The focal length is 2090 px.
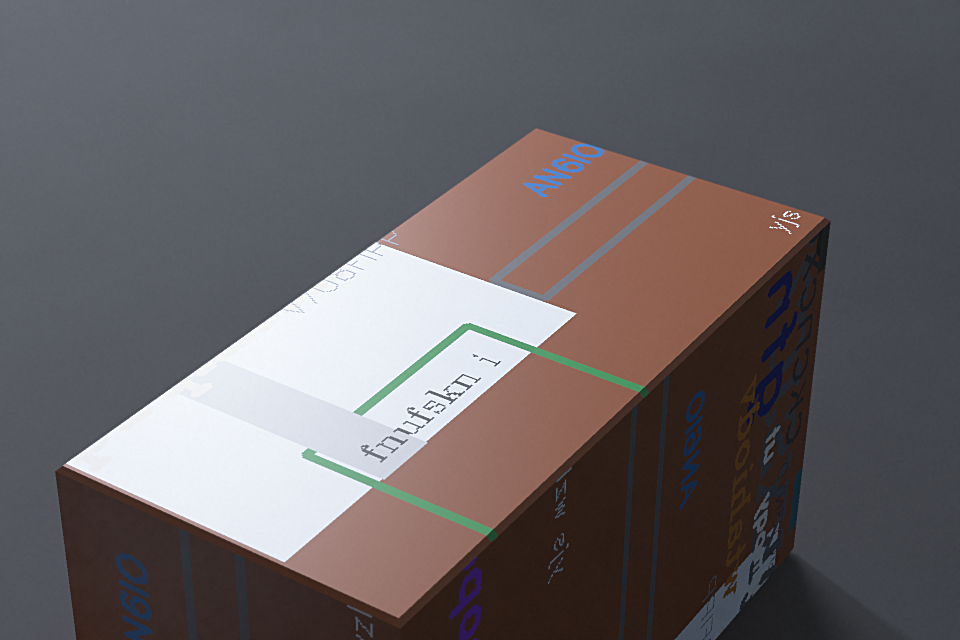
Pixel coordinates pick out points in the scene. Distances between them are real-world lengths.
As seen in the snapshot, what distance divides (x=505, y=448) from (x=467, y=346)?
0.027 metres

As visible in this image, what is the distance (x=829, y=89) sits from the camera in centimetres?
55.0

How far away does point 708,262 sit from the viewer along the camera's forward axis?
1.104ft

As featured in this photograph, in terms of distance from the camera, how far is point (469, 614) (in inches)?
10.95

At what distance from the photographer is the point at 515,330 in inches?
12.56

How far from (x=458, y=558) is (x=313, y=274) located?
204mm

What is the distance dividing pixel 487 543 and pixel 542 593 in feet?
0.076

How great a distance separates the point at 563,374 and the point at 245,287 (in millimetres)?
169

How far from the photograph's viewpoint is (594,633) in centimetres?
31.7

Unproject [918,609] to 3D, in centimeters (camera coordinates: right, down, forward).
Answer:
(7.8, 5.2, 37.4)

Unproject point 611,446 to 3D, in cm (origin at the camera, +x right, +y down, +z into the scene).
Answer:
(1.9, 1.8, 30.1)

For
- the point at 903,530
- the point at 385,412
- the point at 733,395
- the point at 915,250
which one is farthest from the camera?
the point at 915,250

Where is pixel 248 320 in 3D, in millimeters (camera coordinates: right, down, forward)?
(-50, 0, 453)

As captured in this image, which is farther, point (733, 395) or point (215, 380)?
point (733, 395)

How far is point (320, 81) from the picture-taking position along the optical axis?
55.1 centimetres

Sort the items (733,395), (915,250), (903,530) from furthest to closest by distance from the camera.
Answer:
(915,250), (903,530), (733,395)

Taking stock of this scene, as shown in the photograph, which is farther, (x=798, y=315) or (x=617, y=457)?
(x=798, y=315)

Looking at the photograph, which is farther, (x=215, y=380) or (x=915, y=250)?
(x=915, y=250)

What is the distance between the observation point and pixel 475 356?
313 mm

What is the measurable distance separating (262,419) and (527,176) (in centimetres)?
8.3

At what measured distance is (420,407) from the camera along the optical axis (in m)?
0.302

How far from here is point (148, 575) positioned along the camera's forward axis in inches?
11.34
